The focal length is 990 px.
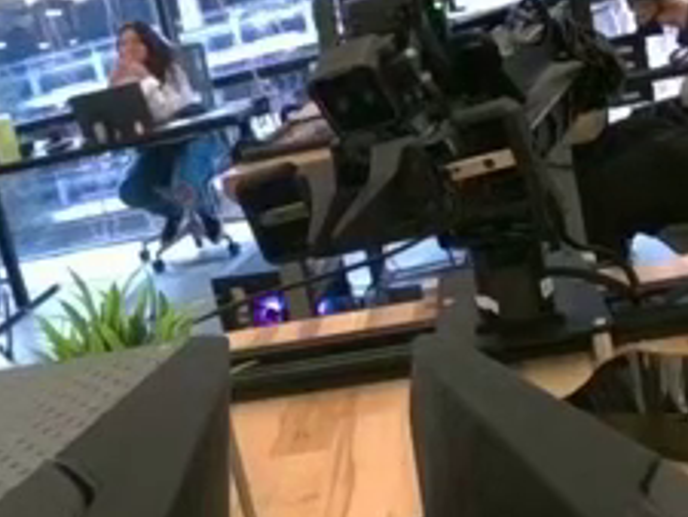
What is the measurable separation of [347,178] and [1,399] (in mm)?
226

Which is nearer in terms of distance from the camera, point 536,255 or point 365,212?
point 365,212

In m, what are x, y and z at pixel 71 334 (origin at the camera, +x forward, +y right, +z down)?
(0.539, -0.152, 0.042)

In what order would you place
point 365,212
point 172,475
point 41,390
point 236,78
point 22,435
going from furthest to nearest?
point 236,78 → point 365,212 → point 41,390 → point 22,435 → point 172,475

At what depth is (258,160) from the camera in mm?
606

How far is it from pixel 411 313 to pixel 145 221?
144.59 inches

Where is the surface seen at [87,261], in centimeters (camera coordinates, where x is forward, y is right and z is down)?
(446.7, -118.6, 1.3)

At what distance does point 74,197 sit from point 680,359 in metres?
4.071

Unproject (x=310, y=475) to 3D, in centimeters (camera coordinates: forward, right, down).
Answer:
(62.6, -2.3, 13.5)

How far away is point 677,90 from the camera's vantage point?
7.137 ft

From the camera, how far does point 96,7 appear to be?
4.251 metres

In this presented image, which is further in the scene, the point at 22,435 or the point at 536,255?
the point at 536,255

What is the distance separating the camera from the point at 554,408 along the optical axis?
0.089 meters

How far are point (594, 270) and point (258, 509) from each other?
12.70 inches

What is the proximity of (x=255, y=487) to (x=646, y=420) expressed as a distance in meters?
0.236

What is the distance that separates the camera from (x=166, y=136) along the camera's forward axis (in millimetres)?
4199

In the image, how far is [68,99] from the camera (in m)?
4.229

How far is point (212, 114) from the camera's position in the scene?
166.12 inches

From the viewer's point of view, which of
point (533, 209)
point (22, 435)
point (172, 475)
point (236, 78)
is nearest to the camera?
point (172, 475)

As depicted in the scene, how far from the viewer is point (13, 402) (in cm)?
46.8

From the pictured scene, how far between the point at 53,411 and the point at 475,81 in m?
0.372

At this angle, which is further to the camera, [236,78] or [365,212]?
[236,78]

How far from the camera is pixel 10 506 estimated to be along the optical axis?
66 mm
